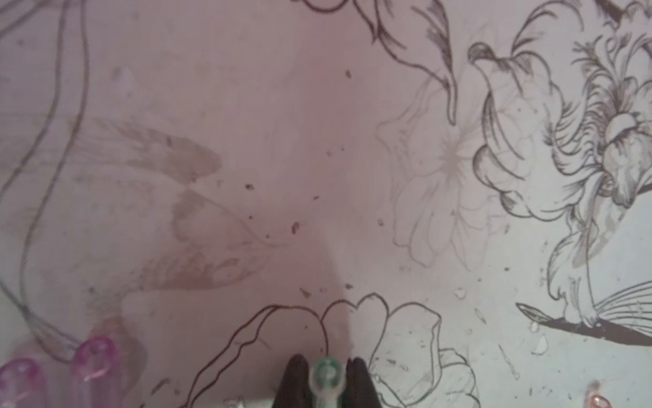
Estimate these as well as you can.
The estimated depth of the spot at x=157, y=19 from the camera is seven centimetres.
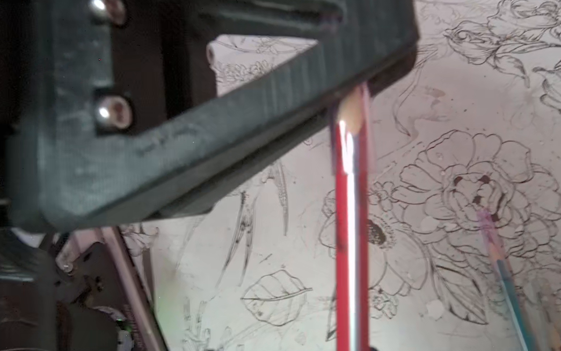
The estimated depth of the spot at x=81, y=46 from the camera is seven centimetres.
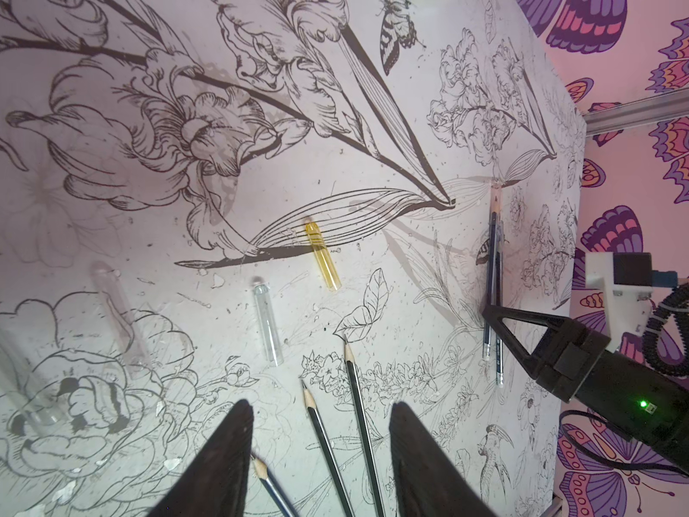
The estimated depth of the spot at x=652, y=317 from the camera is twenty-eight centimetres.
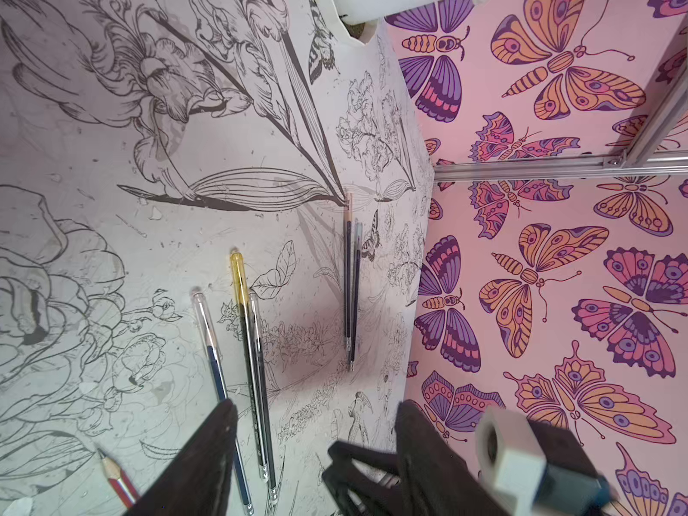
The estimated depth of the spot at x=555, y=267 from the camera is seventy-one centimetres.
